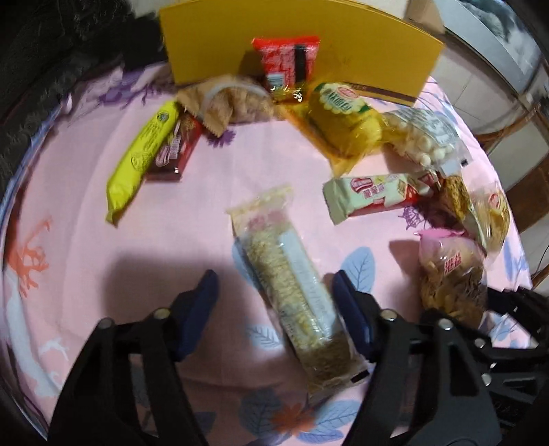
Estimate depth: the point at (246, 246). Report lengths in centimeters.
Depth: 12.3 cm.
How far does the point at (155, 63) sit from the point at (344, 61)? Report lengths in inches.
Around 13.0 in.
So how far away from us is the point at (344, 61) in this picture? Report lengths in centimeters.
17.7 cm, roughly.
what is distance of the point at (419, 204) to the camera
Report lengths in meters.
0.153 m from the camera.
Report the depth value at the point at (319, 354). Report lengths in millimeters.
Approximately 87 mm.
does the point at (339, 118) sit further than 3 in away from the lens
Yes.
